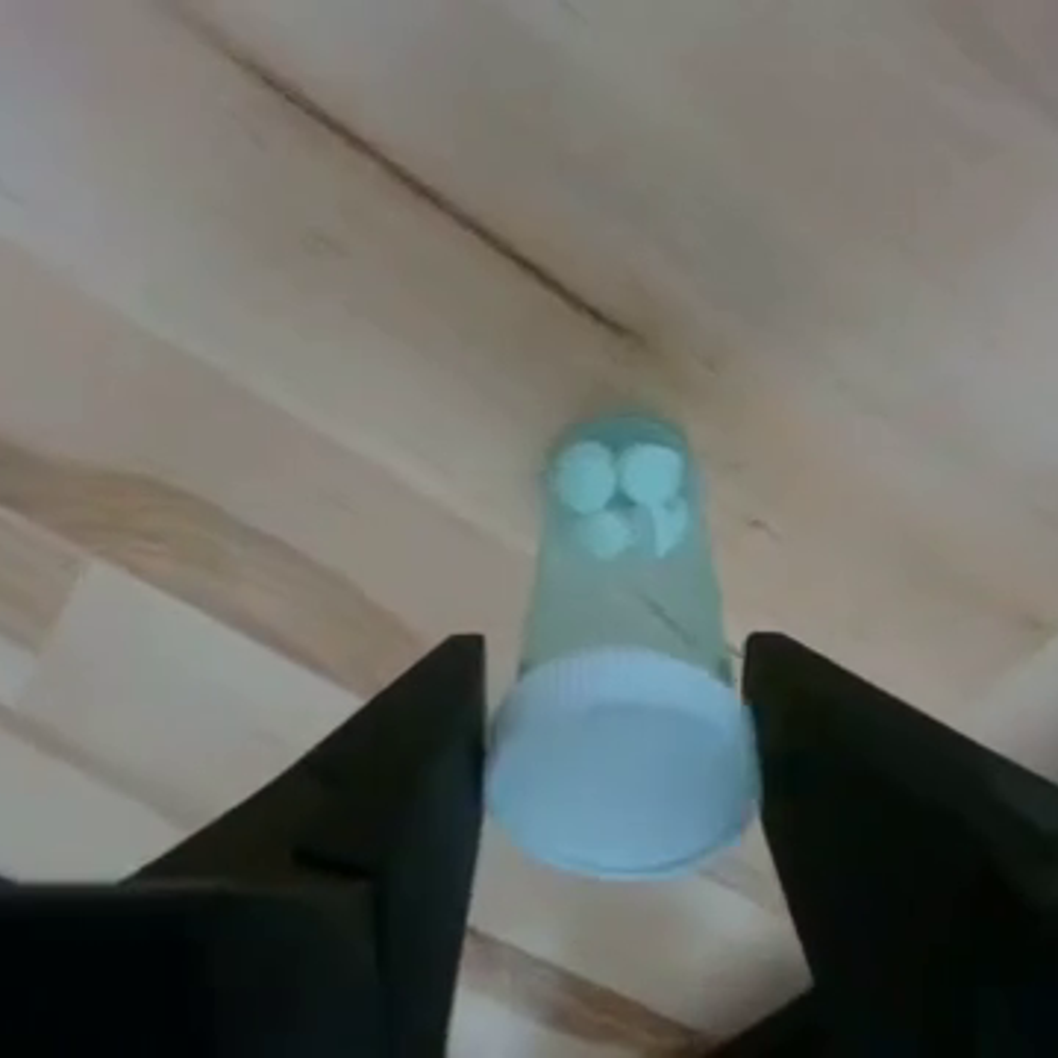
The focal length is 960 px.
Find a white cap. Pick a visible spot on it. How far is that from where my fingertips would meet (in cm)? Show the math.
Where the fingertips would meet: at (637, 688), depth ≈ 10.9 cm
White cap: at (621, 768), depth ≈ 9.5 cm
Forward = object depth − fingertip depth = 9.5 − 10.9 = -1.4 cm
Right of the fingertips ≈ -0.3 cm
Down from the fingertips ≈ 0.5 cm
Total distance = √(forward² + right² + down²) = √((-1.4)² + (-0.3)² + 0.5²) = 1.5 cm
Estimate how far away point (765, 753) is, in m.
0.098
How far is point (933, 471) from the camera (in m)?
0.141
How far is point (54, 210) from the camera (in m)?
0.133
